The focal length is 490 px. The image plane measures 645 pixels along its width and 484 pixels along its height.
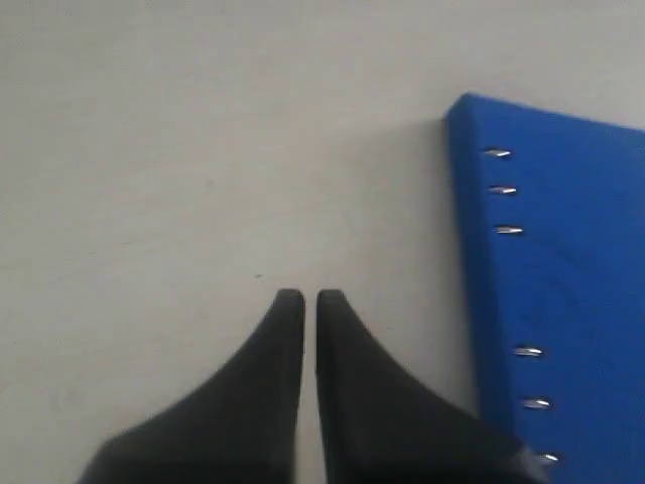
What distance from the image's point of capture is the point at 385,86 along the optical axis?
26.3 centimetres

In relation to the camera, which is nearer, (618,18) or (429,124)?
(429,124)

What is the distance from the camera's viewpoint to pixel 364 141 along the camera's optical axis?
9.74 inches

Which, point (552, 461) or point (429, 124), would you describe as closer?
point (552, 461)

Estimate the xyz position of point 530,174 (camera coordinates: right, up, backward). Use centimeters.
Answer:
(9.4, 2.0, -22.3)

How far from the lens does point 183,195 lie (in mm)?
219

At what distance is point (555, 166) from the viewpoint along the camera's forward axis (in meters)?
0.228

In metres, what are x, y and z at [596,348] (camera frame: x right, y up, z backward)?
(0.110, -0.052, -0.201)

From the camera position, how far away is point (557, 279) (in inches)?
8.19

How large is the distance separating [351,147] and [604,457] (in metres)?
0.164

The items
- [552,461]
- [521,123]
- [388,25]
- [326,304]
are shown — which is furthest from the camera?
[388,25]

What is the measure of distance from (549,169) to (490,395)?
0.338 ft

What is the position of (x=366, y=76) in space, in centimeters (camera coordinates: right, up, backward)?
(2.4, 7.6, -26.3)

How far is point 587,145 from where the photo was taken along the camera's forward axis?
0.236 meters

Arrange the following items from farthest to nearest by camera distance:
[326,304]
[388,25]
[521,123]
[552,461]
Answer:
[388,25] > [521,123] > [552,461] > [326,304]

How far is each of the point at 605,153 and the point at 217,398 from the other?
0.756ft

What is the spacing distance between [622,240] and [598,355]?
5.5cm

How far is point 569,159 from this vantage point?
231 mm

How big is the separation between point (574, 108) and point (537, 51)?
0.041m

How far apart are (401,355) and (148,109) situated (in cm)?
15.9

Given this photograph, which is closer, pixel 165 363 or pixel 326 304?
pixel 326 304

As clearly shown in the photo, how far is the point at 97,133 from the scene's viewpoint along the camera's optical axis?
0.728 ft

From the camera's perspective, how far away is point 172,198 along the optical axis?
21.7 cm
